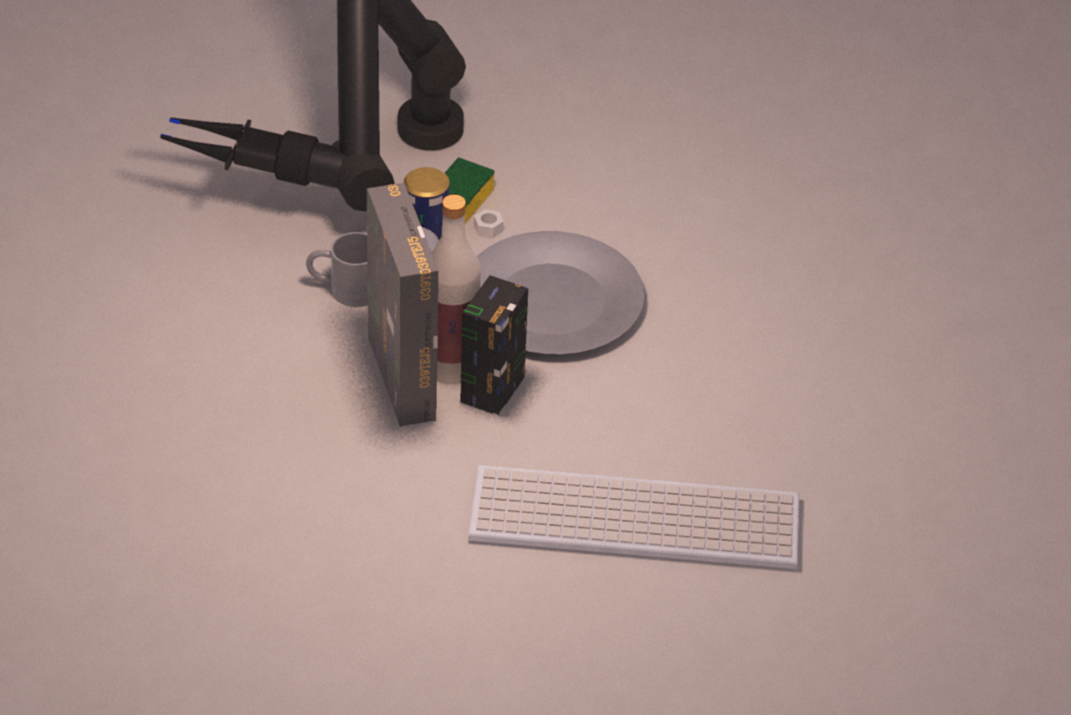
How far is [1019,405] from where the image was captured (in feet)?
12.961

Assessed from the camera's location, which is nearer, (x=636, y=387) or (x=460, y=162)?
(x=636, y=387)

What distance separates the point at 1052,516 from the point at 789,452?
36.4 centimetres

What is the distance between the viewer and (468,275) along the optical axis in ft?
12.522

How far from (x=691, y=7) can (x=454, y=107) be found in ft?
1.638

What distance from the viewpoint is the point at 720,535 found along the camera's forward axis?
3732mm

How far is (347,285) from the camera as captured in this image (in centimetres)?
402.4

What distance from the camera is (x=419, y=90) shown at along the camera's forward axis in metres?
4.260

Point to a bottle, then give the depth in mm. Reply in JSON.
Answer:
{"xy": [453, 287], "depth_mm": 3817}

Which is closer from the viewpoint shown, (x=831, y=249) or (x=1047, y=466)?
(x=1047, y=466)

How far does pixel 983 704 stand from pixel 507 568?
63.7 centimetres

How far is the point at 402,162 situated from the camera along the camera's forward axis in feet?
14.069

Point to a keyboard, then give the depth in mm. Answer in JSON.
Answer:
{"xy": [635, 516], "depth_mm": 3751}

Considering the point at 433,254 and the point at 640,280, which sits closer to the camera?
the point at 433,254

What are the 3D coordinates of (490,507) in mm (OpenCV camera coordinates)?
(-59, 199, 3750)

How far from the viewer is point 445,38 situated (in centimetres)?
422.6

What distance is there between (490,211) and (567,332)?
26.7 cm

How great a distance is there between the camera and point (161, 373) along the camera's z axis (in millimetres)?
3937

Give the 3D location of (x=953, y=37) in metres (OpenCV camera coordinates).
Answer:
(0.676, -0.517, 4.566)
